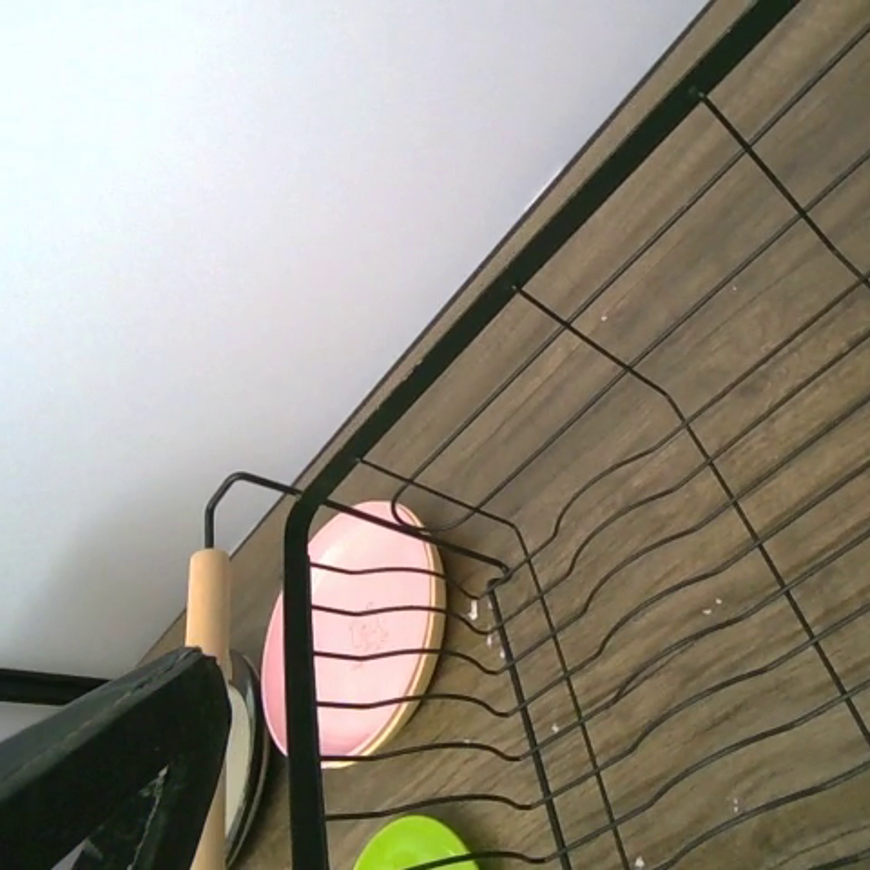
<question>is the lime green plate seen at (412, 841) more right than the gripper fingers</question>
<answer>no</answer>
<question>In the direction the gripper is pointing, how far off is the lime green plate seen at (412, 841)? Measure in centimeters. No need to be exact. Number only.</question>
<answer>22</answer>
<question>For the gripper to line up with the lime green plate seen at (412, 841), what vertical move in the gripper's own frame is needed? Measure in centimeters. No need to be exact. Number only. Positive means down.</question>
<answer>+35</answer>
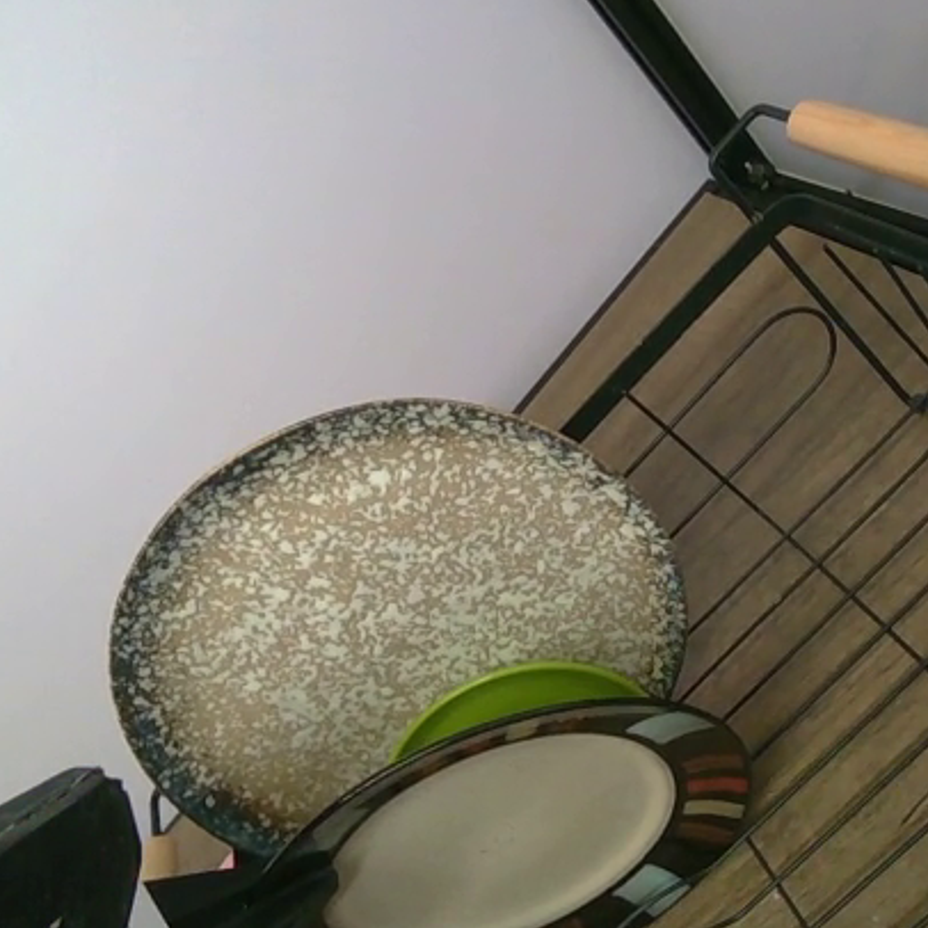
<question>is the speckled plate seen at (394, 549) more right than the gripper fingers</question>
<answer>no</answer>
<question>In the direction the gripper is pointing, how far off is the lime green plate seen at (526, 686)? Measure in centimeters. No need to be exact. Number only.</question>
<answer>28</answer>
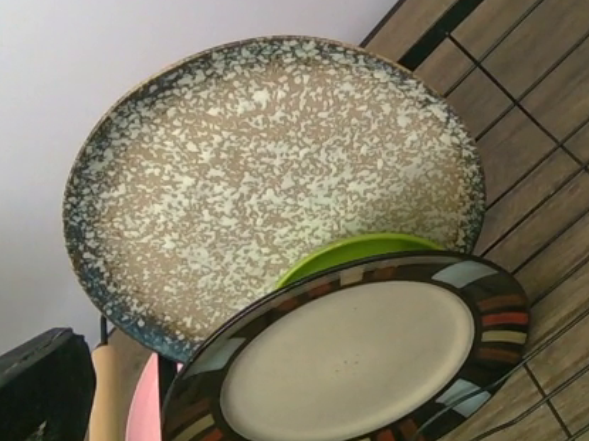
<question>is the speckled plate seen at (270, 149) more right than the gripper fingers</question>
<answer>no</answer>
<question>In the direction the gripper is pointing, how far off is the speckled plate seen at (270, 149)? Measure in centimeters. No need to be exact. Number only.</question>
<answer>25</answer>
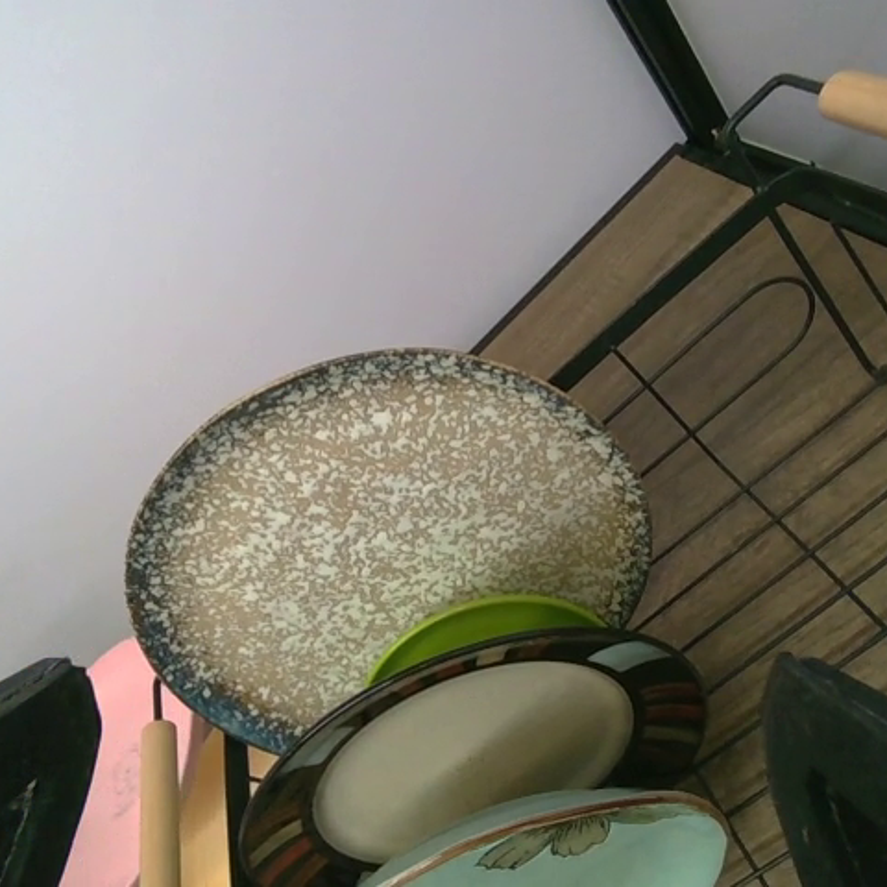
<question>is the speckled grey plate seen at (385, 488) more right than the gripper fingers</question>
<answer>no</answer>
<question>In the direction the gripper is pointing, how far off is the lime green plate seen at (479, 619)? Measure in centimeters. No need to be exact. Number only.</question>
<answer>22</answer>
